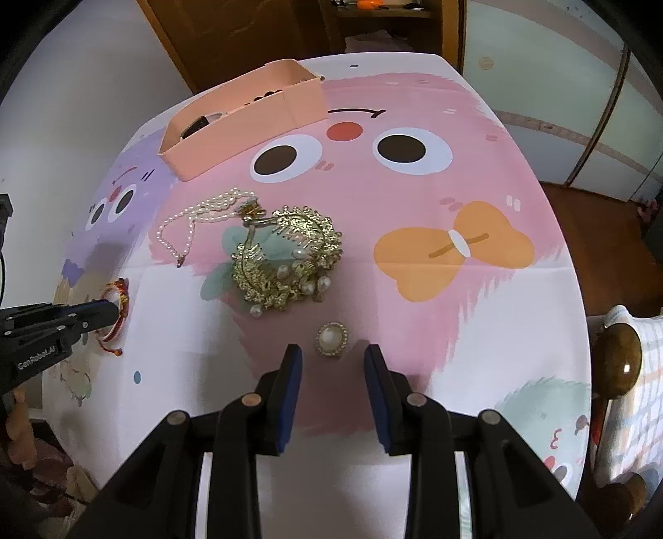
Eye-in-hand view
If I'm looking through this camera, how far away is the surface at x=143, y=187? Use a full sentence.
Answer:
The surface at x=143, y=187 appears at a camera distance of 25.1cm.
How far does the surface at x=305, y=444 lie from the point of view of this shot? Use a full sentence.
Answer:
The camera is separated from the surface at x=305, y=444 by 11.6cm.
What's the z-distance of the surface at x=217, y=373 from the camera? Use a full sentence.
Answer:
The camera is separated from the surface at x=217, y=373 by 14.0cm.
What's the camera depth reading for the surface at x=206, y=145? Use a full sentence.
Answer:
The surface at x=206, y=145 has a depth from the camera of 19.6cm.
which one closer to camera, the surface at x=311, y=139 or the surface at x=245, y=275? Use a full sentence.
Answer:
Between the surface at x=311, y=139 and the surface at x=245, y=275, the one more in the foreground is the surface at x=245, y=275.
Estimate, in the real 3D scene, the distance from the surface at x=311, y=139 to the surface at x=456, y=417. Use a full sentence.
Answer:
Taking depth into account, the surface at x=311, y=139 and the surface at x=456, y=417 are 23.6cm apart.
How far is the surface at x=217, y=373 to the surface at x=305, y=444? Use a full sentence.
Answer:
In the real scene, the surface at x=217, y=373 and the surface at x=305, y=444 are separated by 6.8cm, point to point.
camera to the surface at x=456, y=417 distance pls
Use a full sentence.
Answer:
The depth of the surface at x=456, y=417 is 7.0cm.
